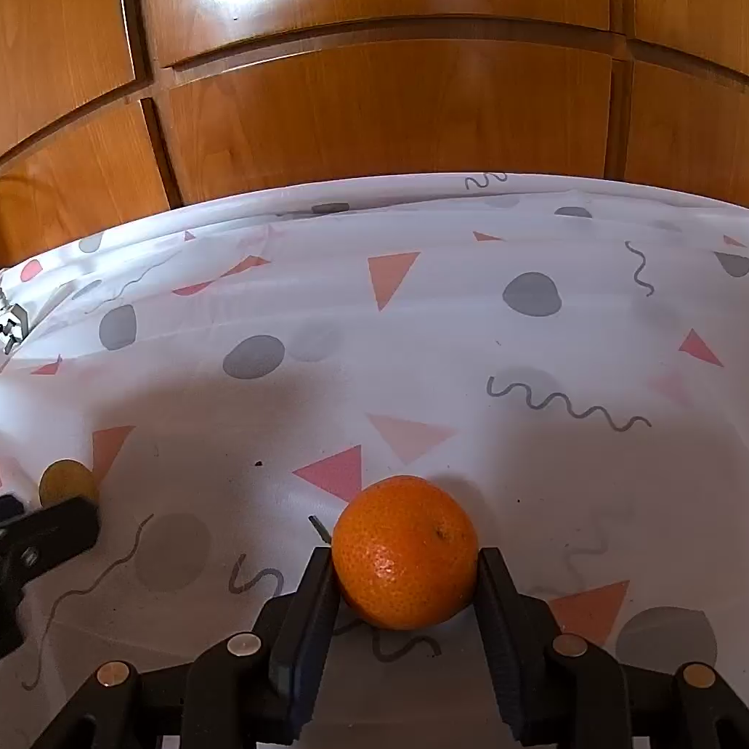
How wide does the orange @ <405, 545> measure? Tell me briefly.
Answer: Roughly 0.04m.
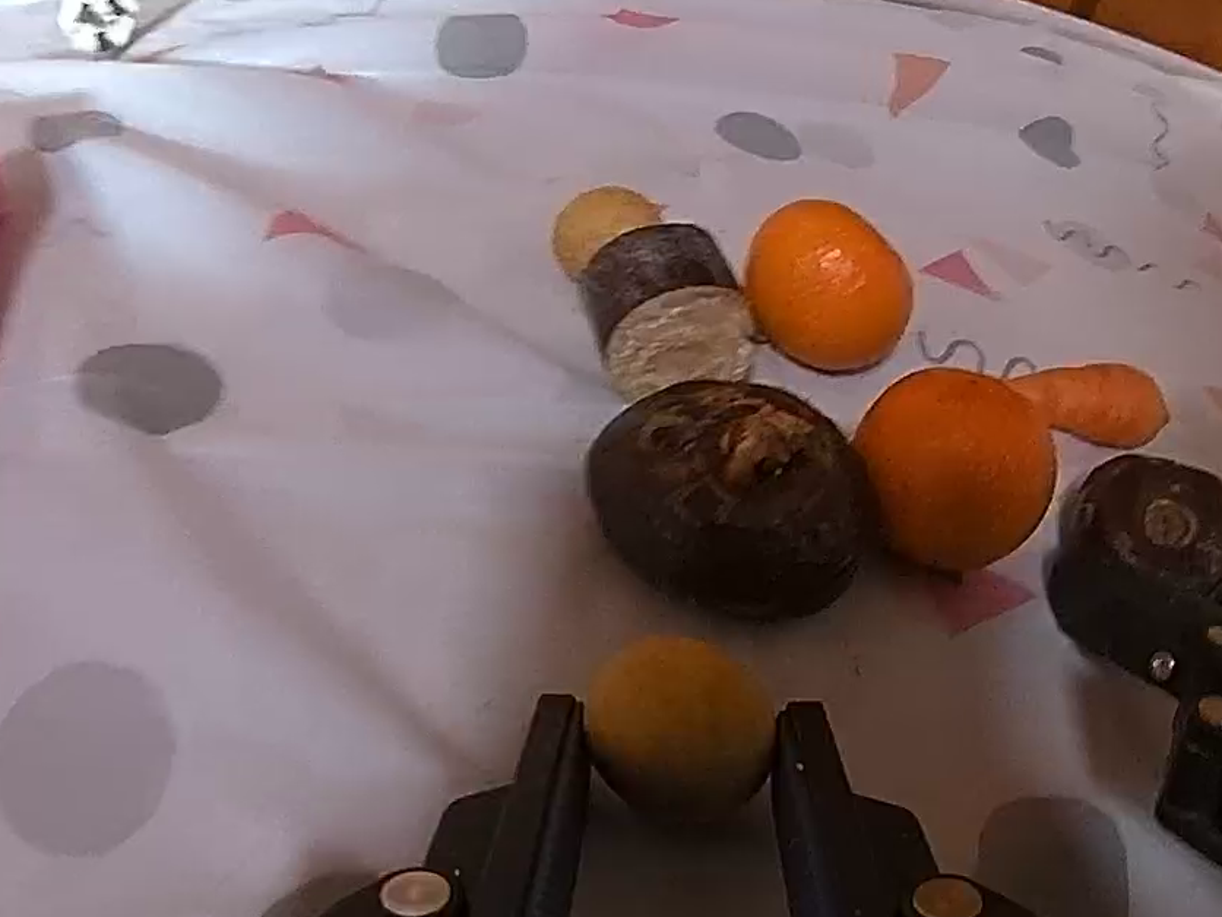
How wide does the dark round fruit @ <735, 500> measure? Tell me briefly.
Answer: Roughly 0.05m.
